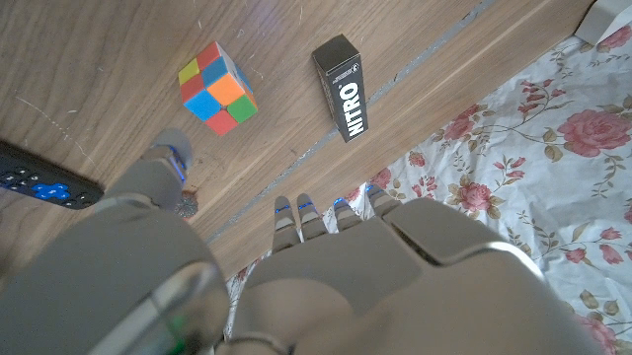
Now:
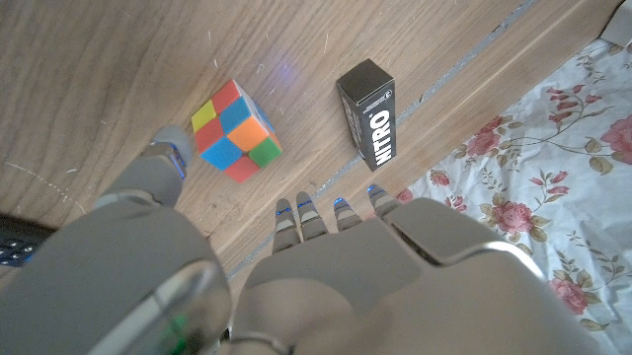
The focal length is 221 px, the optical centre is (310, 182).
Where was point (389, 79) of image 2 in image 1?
[356, 53]
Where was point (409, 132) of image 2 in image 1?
[385, 110]
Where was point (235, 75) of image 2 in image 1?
[218, 37]
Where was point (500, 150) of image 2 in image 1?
[472, 135]
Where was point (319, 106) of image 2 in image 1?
[297, 75]
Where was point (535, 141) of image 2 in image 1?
[503, 129]
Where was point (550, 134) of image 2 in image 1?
[516, 123]
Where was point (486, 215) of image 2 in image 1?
[452, 194]
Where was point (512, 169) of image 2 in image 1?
[479, 153]
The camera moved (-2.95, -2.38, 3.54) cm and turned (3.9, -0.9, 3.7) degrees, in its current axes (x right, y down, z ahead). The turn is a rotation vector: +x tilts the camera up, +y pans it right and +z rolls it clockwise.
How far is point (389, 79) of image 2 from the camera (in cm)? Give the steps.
Same point in image 1: (356, 53)
Lens distortion: small, but non-square pixels can throw off triangulation
Estimated depth ≈ 20.8 cm
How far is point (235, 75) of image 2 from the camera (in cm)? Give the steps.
Same point in image 1: (218, 37)
Lens distortion: small, but non-square pixels can throw off triangulation
Estimated depth ≈ 18.5 cm
